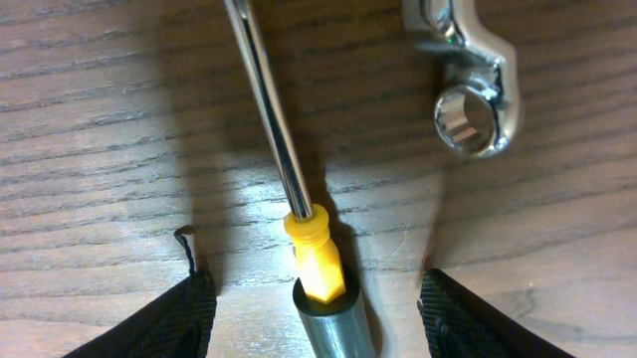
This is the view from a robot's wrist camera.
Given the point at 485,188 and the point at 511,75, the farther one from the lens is the point at 485,188.
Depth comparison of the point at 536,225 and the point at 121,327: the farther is the point at 536,225.
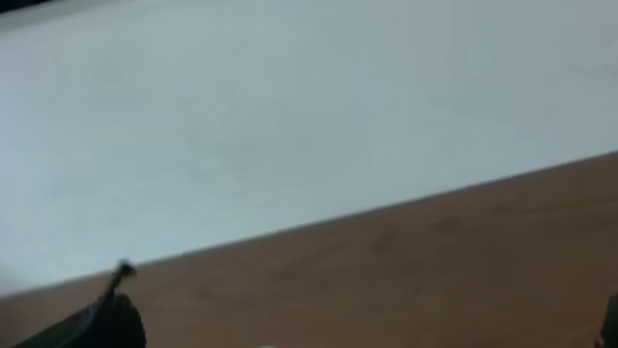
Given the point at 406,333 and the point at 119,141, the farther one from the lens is the point at 119,141.
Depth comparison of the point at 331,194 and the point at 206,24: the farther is the point at 331,194.
